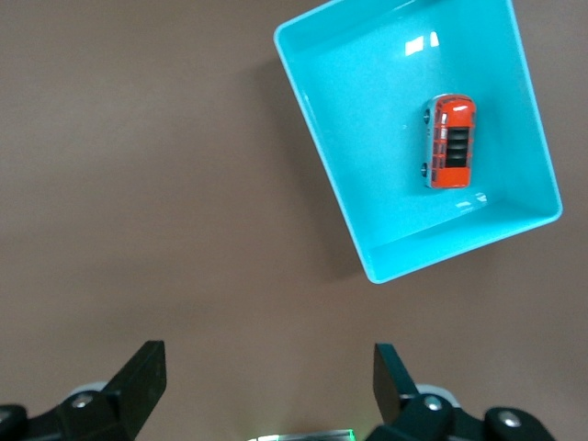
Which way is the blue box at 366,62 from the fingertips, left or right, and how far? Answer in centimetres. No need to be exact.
11 to the right
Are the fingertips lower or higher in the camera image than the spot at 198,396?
higher
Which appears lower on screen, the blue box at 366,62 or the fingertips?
the fingertips
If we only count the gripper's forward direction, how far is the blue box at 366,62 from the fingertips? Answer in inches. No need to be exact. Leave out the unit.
13
